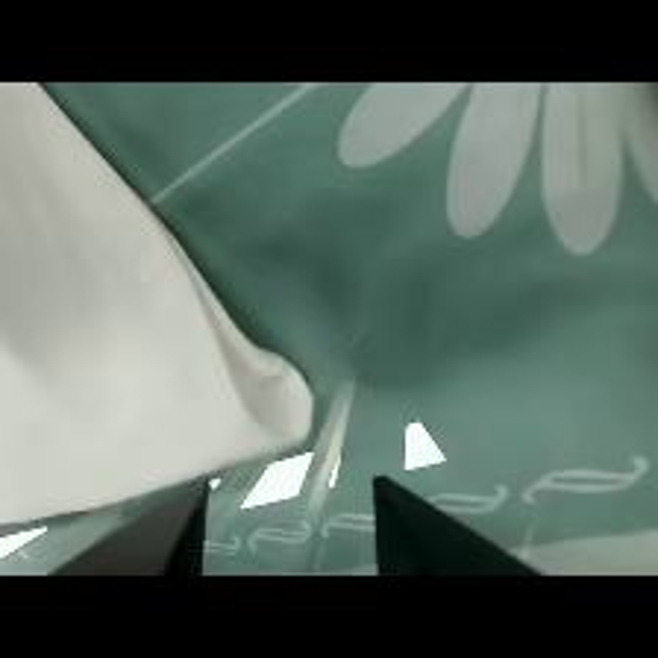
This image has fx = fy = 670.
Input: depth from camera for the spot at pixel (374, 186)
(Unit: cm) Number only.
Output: 16.8
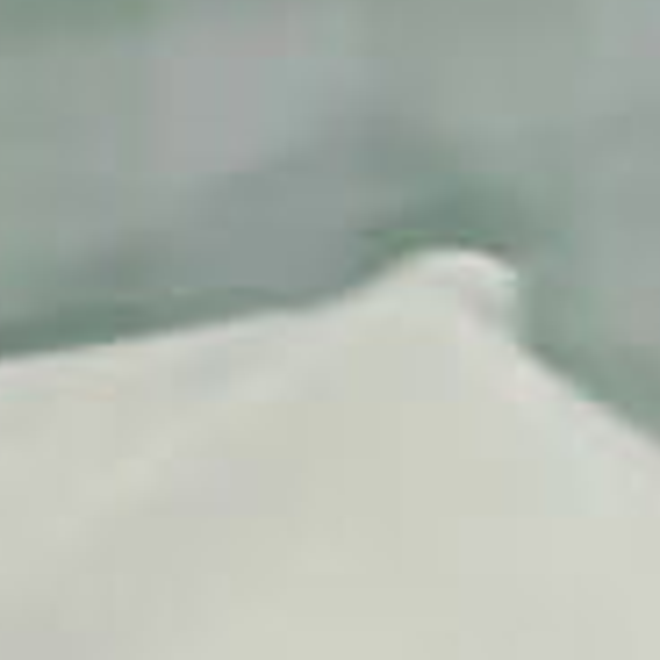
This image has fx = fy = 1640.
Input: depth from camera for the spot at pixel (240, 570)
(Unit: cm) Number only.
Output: 30.7
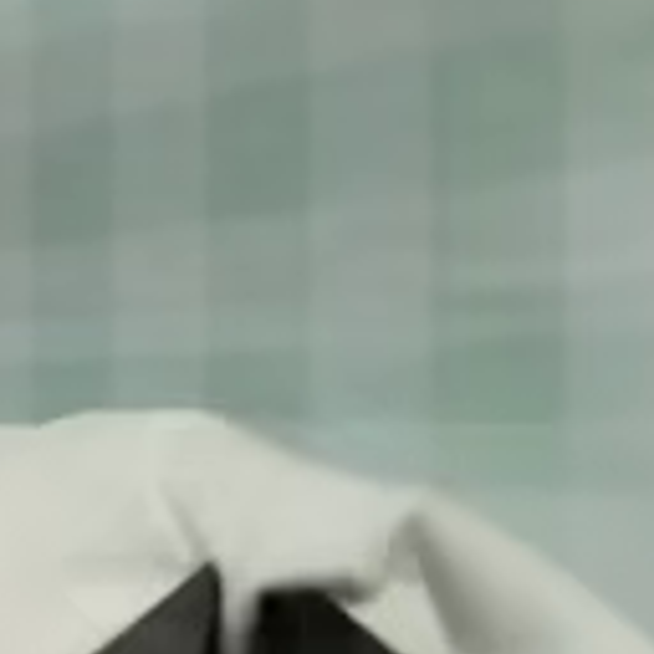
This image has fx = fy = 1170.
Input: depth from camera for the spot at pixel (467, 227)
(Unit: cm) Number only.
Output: 32.8
